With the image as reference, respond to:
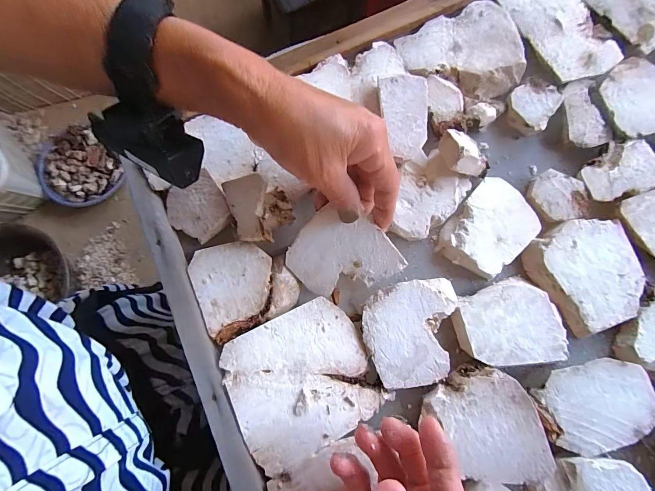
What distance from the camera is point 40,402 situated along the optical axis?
184 millimetres

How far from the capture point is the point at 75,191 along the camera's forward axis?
3.796ft

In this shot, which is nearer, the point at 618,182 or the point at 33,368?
the point at 33,368

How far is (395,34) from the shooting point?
318 millimetres

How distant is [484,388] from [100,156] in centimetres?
134.0

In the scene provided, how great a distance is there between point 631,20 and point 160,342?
1.799 feet

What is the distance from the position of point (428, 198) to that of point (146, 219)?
9.47 inches

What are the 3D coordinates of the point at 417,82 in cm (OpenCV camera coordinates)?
(7.7, -14.1, 29.3)

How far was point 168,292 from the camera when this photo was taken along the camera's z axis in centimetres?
26.9

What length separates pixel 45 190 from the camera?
1.174m

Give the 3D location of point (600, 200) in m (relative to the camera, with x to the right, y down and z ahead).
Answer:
(0.230, -0.038, 0.287)

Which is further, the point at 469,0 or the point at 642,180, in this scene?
the point at 469,0

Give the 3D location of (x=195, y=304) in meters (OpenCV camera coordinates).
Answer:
(-0.105, 0.047, 0.270)

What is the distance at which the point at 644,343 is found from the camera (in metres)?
0.260

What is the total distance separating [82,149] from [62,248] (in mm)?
352

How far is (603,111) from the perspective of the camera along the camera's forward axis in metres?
0.301

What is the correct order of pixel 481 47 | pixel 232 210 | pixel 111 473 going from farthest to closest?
pixel 481 47
pixel 232 210
pixel 111 473

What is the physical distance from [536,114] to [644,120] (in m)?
0.089

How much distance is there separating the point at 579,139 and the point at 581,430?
23.8cm

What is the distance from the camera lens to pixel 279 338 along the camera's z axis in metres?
0.264

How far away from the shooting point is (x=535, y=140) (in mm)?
313

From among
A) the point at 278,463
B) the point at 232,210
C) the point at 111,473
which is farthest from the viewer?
the point at 232,210

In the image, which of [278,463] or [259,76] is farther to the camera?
[278,463]
